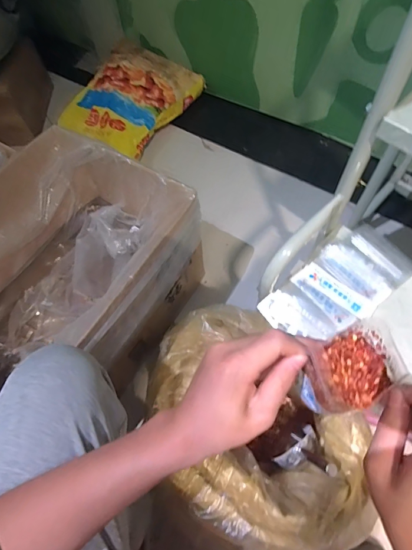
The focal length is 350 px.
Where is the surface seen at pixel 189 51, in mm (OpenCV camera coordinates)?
(-54, -736, 1128)

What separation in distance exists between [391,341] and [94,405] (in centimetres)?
44.5

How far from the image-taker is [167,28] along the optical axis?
1.111 metres

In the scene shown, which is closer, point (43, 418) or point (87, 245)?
point (43, 418)

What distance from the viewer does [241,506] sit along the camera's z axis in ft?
1.651

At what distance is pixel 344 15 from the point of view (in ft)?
2.722

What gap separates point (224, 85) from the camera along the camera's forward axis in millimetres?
1145

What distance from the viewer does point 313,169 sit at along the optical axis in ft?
3.589

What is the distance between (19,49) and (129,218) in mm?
748

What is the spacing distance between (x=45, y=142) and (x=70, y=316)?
406 mm

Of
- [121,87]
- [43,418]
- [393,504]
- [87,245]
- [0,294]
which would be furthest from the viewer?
[121,87]

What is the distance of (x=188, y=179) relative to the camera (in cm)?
101.2

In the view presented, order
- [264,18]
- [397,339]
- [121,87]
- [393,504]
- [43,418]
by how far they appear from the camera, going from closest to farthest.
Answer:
[393,504] < [43,418] < [397,339] < [264,18] < [121,87]

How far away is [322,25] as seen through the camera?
34.34 inches

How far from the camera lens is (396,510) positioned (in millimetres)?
242

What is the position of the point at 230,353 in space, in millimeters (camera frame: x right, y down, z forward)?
(19, 60, 270)

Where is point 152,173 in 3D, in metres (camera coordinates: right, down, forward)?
(-0.097, -0.186, 0.631)

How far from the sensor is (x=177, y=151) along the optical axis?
1.113m

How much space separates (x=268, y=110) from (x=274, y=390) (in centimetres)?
109.5

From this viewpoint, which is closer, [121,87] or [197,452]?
[197,452]

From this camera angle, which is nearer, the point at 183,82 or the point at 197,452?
the point at 197,452

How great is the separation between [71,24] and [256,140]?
2.860ft

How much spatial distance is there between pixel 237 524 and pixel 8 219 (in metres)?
0.670
